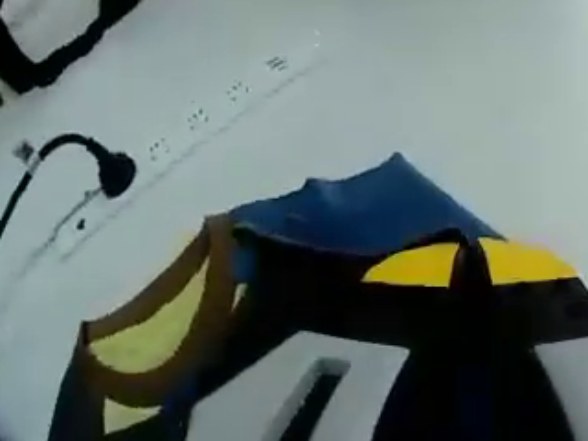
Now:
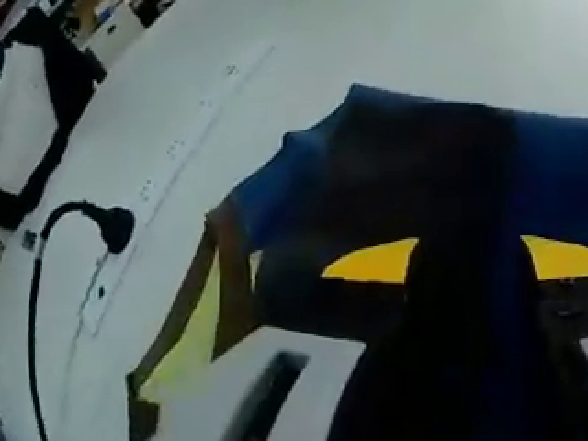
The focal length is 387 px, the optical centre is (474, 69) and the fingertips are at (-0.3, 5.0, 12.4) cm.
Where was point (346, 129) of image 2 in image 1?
[366, 197]
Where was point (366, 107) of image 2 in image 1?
[396, 183]
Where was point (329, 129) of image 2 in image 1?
[351, 190]
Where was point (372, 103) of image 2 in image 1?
[403, 181]
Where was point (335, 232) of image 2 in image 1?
[328, 295]
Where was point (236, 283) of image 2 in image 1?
[216, 303]
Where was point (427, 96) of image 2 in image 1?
[456, 194]
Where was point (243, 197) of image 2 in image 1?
[246, 220]
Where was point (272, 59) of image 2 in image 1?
[322, 69]
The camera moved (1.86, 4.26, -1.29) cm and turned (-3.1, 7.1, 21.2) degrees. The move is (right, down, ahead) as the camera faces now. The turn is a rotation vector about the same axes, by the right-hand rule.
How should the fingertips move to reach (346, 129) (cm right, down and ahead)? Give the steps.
Match in image 1: (366, 197)
Lens distortion: too large to triangulate
Depth by eye ≈ 18.2 cm
Right of the camera ≈ -6.3 cm
Down from the camera ≈ 3.0 cm
Offset = (right, down, depth) - fingertips = (-6.3, 3.0, 18.2) - (-0.3, 5.0, 12.4) = (-6.0, -2.0, 5.8) cm
Is that point where the fingertips would close? no
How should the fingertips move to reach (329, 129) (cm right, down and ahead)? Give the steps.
Match in image 1: (351, 190)
Lens distortion: too large to triangulate
Depth by eye ≈ 18.6 cm
Right of the camera ≈ -7.4 cm
Down from the camera ≈ 3.1 cm
Offset = (right, down, depth) - fingertips = (-7.4, 3.1, 18.6) - (-0.3, 5.0, 12.4) = (-7.1, -1.9, 6.2) cm
Is that point where the fingertips would close? no
